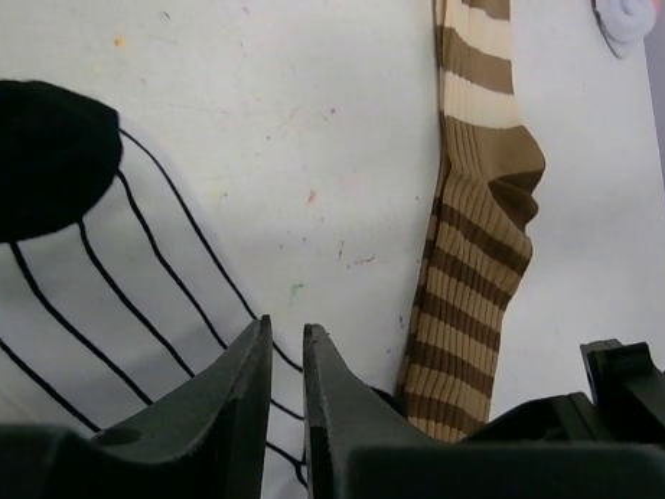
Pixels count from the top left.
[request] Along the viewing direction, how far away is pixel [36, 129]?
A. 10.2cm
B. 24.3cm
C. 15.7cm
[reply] C
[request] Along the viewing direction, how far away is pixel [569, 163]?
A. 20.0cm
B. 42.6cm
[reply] B
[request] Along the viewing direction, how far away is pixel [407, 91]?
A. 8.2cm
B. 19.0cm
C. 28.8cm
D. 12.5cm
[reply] C
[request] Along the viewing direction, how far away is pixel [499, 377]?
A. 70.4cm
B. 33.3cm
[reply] B
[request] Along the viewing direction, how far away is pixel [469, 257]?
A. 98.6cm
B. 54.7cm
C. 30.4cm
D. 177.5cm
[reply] C
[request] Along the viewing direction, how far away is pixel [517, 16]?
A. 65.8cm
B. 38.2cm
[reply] B
